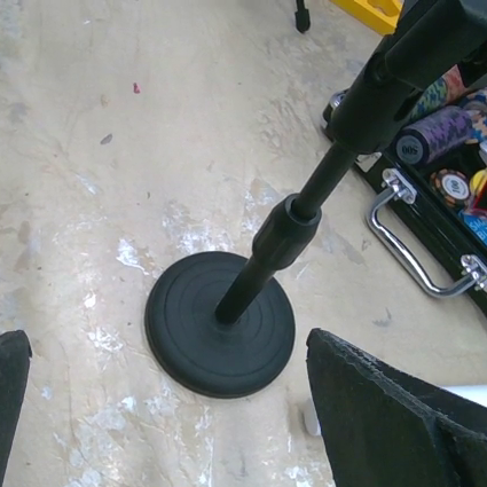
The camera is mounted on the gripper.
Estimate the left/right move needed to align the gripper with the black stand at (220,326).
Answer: 3.7 cm right
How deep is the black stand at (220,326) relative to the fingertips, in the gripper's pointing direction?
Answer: 13.4 cm
